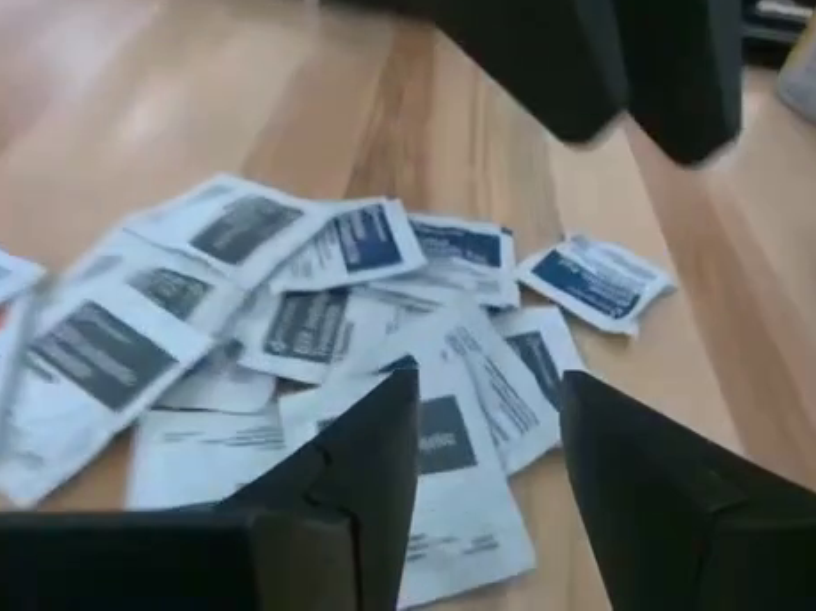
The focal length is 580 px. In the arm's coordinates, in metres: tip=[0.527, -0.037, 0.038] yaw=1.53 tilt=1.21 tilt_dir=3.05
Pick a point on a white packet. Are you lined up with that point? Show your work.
White packet: pixel (112, 350)
Going straight down, the gripper lands at: (456, 505)
Error right in the image ≈ -0.094 m
Error up in the image ≈ 0.037 m
Image right, in the arm's axes = (cos(yaw), sin(yaw)) = (cos(1.53), sin(1.53)) = (0.041, 0.999)
Image up, in the arm's axes = (-sin(yaw), cos(yaw)) = (-0.999, 0.041)
Move = error right × image right + error up × image up = -0.094 × (0.041, 0.999) + 0.037 × (-0.999, 0.041) = (-0.041, -0.092) m
Goal = tip + move = (0.527, -0.037) + (-0.041, -0.092) = (0.486, -0.129) m
Distance to move = √((-0.041)² + (-0.092)²) = 0.101 m
Lined up (within 0.02 m)? 0.101 ≥ 0.02, so no
